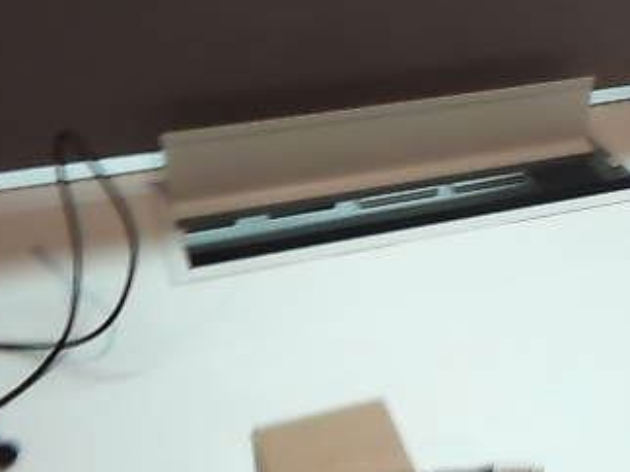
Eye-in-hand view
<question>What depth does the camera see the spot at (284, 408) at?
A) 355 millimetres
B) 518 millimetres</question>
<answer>B) 518 millimetres</answer>
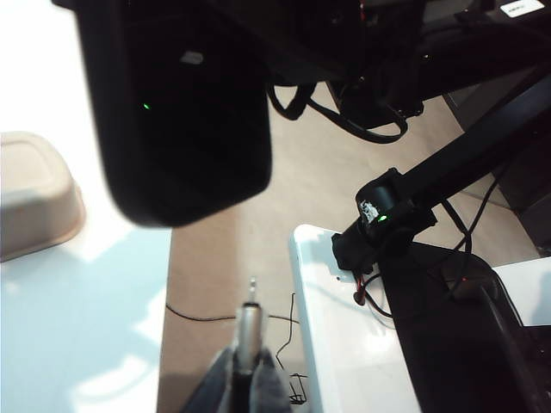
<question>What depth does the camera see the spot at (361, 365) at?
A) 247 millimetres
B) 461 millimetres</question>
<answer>B) 461 millimetres</answer>
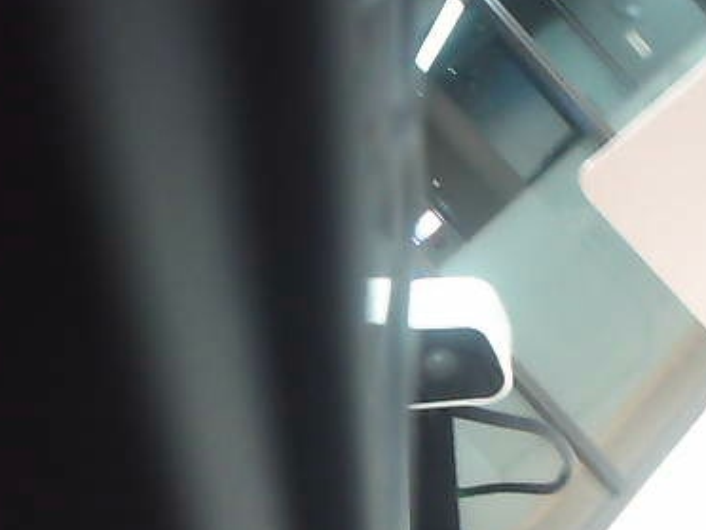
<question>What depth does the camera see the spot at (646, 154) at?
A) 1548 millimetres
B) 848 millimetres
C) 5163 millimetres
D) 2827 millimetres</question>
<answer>B) 848 millimetres</answer>
